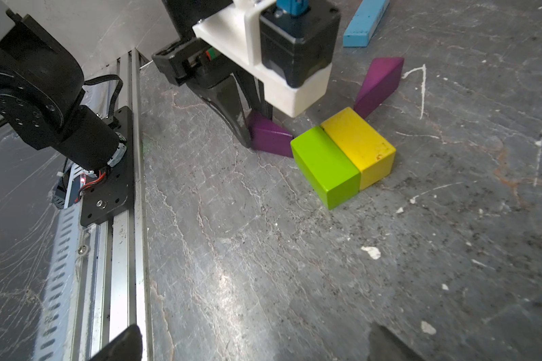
Operator: Report the depth value at the light-blue bar. No need to be exact.
Robot: 269 millimeters.
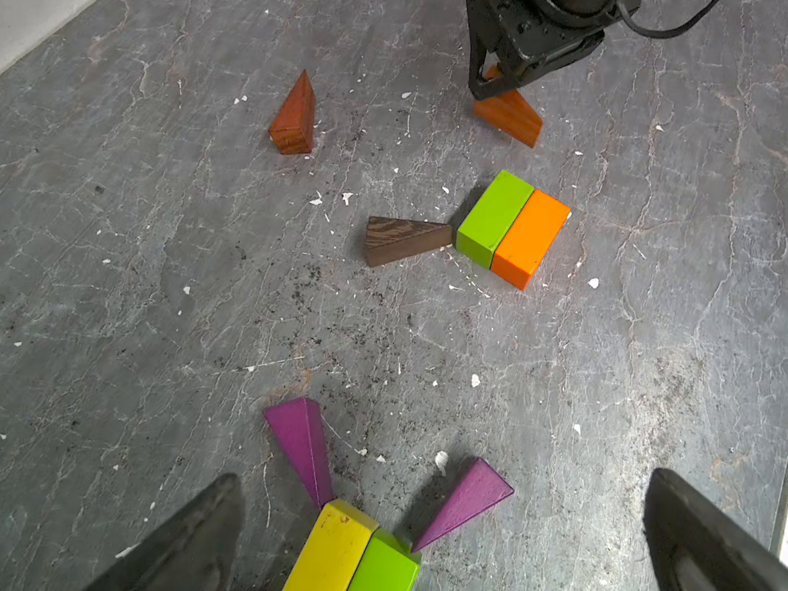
Operator: Report the depth value at the dark brown wedge. No need to be exact.
Robot: 282 millimeters.
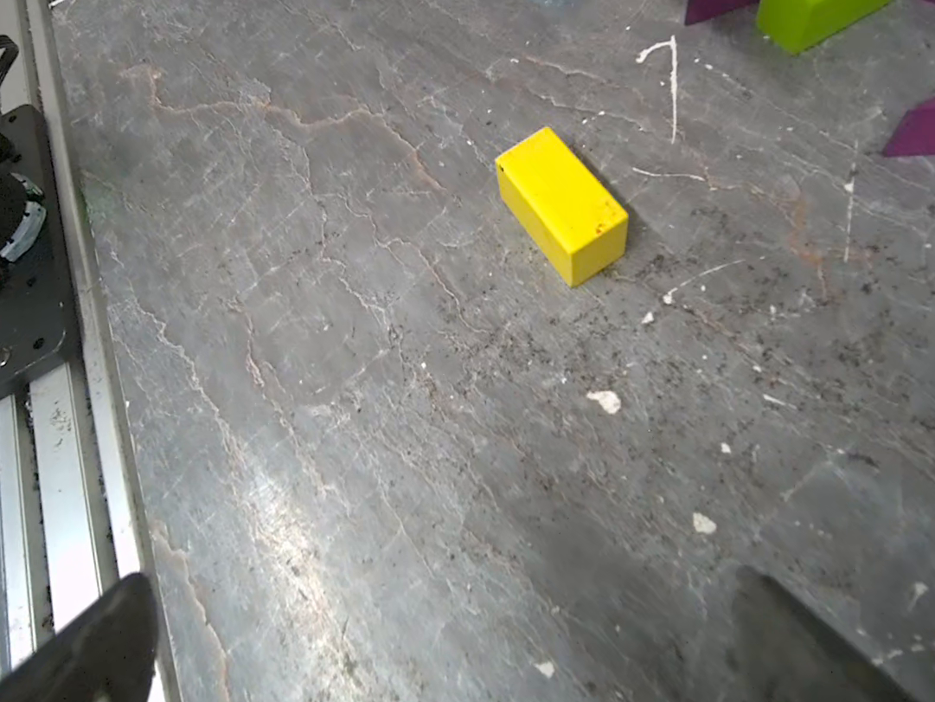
Operator: Report the depth value at the yellow painted brick. No need to be exact.
Robot: 244 millimeters.
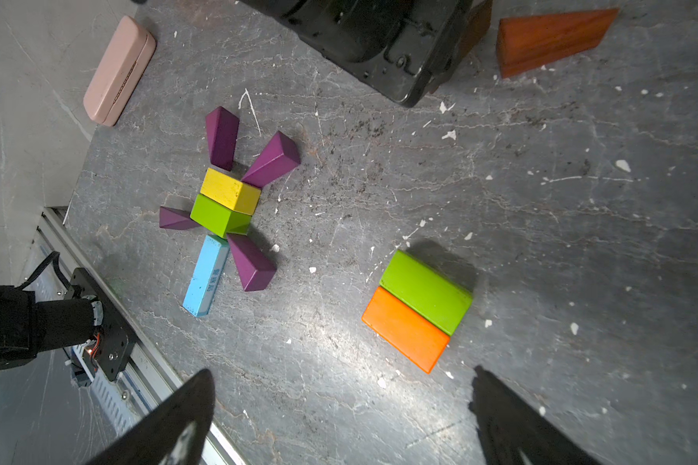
Operator: Report the depth value at the separate green brick located at [426, 290]. No need to be exact.
Robot: 185 millimeters.
